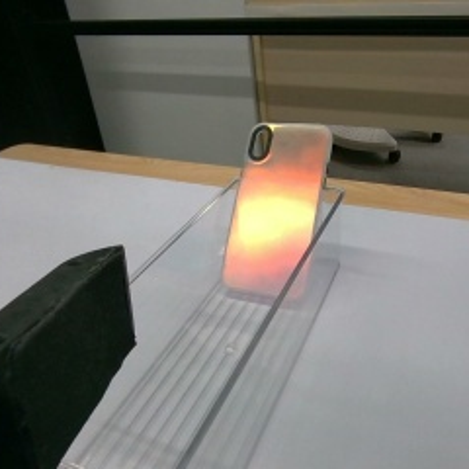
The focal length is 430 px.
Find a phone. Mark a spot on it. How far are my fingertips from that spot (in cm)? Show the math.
Where the fingertips would meet: at (323, 258), depth ≈ 11.2 cm
Phone: at (290, 147), depth ≈ 35.4 cm
Forward = object depth − fingertip depth = 35.4 − 11.2 = 24.2 cm
Right of the fingertips ≈ -0.9 cm
Down from the fingertips ≈ -7.8 cm
Total distance = √(forward² + right² + down²) = √(24.2² + (-0.9)² + (-7.8)²) = 25.4 cm
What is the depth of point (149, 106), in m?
1.724
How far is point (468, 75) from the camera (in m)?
1.265
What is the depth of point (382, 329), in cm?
31.2
